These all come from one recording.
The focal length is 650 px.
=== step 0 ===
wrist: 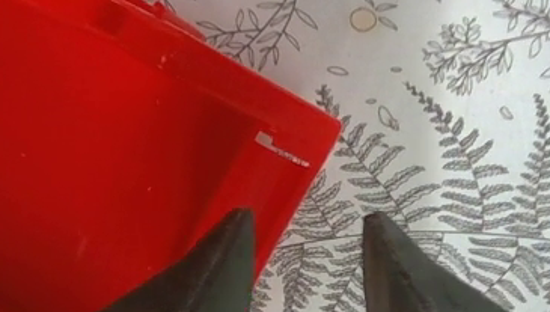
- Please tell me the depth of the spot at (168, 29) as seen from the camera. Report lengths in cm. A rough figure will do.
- Approximately 14 centimeters.
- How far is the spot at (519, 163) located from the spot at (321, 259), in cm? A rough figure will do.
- Estimated: 7 centimeters.
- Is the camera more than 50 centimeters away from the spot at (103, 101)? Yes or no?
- No
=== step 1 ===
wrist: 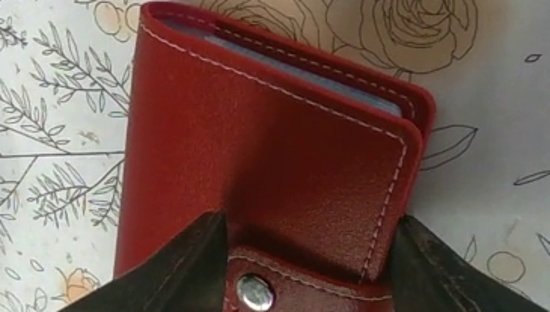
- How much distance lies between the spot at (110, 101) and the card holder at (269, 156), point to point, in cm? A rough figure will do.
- Around 7 centimeters.
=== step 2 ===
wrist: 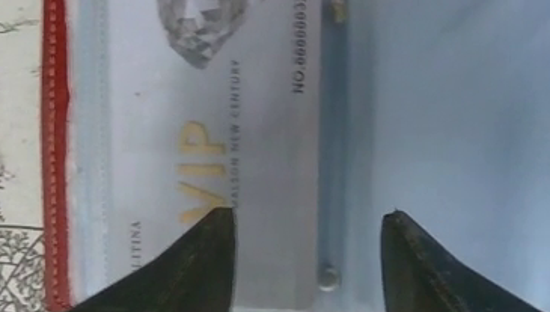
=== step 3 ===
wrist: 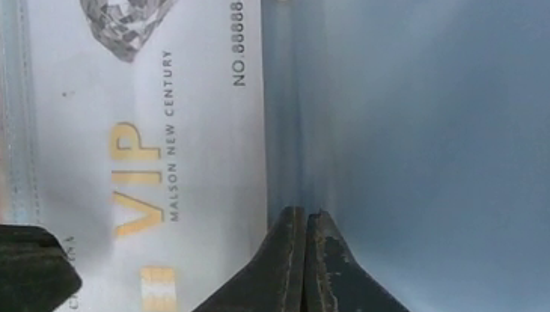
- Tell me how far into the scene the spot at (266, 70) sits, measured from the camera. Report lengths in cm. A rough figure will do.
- Close to 14 centimeters.
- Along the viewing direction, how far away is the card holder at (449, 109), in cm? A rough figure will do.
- Roughly 13 centimeters from the viewpoint.
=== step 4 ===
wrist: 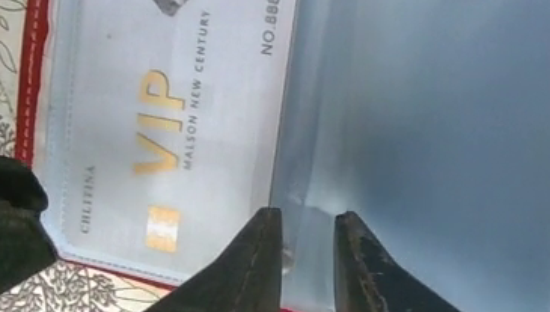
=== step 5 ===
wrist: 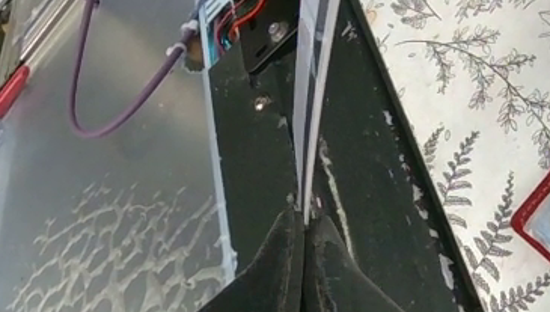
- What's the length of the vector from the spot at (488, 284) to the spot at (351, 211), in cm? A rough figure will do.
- Roughly 9 centimeters.
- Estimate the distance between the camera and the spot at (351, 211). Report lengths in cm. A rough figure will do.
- Depth: 32 centimeters.
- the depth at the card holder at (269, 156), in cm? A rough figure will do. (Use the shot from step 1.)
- It's 14 centimeters away.
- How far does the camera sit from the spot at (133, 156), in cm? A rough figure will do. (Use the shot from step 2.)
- Estimated at 17 centimeters.
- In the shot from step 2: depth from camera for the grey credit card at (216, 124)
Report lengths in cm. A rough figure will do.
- The depth is 17 centimeters.
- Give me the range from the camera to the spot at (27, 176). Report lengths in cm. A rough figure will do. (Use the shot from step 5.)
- It's about 71 centimeters away.
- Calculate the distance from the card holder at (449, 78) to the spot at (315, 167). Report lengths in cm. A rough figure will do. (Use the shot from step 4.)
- approx 4 centimeters
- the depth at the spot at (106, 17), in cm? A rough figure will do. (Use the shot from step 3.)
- 15 centimeters from the camera.
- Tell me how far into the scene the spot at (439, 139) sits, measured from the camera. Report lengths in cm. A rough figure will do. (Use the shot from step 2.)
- About 16 centimeters.
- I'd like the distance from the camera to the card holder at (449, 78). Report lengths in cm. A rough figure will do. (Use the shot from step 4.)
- 14 centimeters or so.
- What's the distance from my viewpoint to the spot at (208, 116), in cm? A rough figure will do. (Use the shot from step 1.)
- 15 centimeters or so.
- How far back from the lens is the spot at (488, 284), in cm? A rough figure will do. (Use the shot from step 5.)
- Estimated at 25 centimeters.
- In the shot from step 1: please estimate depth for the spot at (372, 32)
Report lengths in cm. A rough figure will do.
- Its depth is about 15 centimeters.
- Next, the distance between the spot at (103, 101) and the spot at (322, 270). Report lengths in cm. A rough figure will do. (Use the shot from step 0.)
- Estimated: 9 centimeters.
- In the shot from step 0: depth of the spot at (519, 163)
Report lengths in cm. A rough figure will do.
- Estimated at 21 centimeters.
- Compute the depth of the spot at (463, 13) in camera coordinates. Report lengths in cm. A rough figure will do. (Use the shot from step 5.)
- It's 32 centimeters away.
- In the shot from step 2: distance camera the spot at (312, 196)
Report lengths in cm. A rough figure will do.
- 17 centimeters or so.
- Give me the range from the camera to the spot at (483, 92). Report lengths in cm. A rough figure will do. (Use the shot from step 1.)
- 14 centimeters, roughly.
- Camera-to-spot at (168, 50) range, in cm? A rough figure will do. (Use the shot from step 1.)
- Its depth is about 15 centimeters.
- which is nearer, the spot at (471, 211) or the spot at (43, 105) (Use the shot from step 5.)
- That's the spot at (471, 211).
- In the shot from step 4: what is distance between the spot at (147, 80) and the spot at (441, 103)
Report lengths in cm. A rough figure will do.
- That's roughly 7 centimeters.
